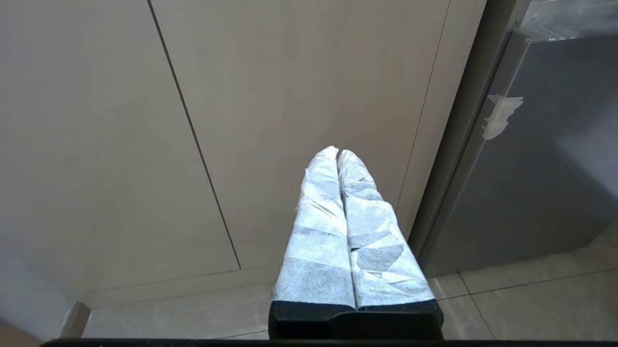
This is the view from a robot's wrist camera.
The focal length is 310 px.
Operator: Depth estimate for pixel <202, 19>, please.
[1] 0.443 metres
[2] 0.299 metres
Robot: [1]
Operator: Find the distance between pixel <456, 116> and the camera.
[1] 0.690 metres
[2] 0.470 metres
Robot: [1]
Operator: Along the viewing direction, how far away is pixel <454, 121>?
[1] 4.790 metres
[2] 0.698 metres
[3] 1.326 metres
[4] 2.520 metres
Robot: [2]
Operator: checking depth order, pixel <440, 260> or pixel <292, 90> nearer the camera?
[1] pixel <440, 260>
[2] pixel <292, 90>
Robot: [2]
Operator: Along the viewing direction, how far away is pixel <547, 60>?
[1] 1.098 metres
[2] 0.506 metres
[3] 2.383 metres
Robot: [2]
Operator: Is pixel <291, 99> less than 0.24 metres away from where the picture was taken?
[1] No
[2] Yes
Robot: [1]
